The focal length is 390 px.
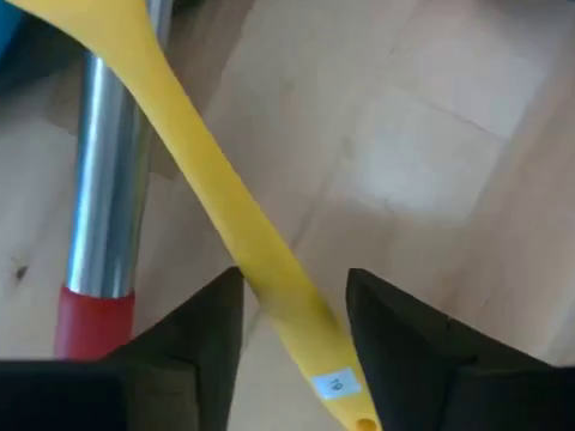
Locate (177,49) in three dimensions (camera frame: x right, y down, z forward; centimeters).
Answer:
(-3.4, -5.1, 11.8)

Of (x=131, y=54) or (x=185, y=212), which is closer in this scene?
(x=131, y=54)

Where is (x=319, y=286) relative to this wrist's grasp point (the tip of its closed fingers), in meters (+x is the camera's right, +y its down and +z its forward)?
(0.007, 0.004, 0.017)

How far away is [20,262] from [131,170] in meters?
0.060

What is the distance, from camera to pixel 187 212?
0.402 ft

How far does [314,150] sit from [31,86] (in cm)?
9.2

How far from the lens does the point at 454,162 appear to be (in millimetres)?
124

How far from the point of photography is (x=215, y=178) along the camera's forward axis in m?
0.093

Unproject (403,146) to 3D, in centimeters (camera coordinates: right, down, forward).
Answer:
(3.5, -2.1, 12.3)

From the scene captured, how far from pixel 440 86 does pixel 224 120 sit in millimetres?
66

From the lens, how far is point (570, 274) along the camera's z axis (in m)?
0.128

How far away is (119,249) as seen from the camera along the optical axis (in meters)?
0.101

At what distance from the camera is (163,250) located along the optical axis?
0.124m

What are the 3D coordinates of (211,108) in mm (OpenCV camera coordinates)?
(-24, -33, 120)

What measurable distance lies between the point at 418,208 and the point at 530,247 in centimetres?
3.7

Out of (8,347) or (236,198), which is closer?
(236,198)

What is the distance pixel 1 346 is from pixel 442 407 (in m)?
0.138

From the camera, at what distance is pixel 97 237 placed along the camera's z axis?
98 mm

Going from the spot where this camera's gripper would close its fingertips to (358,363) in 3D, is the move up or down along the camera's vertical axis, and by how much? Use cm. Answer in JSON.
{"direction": "down", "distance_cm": 2.0}

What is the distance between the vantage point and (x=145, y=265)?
124mm

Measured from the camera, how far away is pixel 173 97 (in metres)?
0.089

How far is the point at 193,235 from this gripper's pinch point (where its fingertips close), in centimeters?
3.8

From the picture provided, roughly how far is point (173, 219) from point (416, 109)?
8.3 centimetres

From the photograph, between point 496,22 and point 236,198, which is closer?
point 236,198

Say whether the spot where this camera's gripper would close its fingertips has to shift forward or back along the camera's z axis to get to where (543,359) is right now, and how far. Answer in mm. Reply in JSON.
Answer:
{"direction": "forward", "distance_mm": 21}
